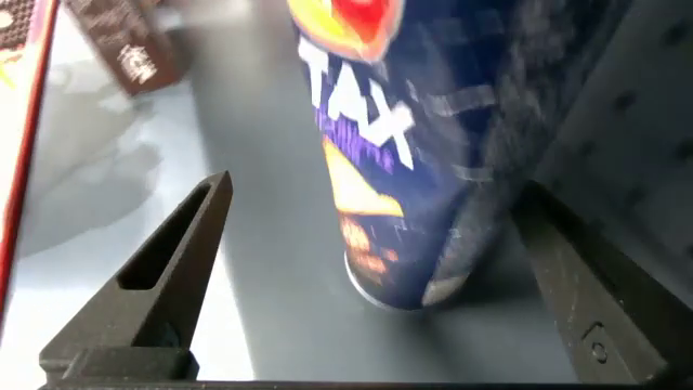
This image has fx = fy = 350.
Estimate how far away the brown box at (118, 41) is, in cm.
26.4
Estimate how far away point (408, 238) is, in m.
0.11
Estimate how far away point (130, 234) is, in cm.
22.5
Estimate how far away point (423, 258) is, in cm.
11.6
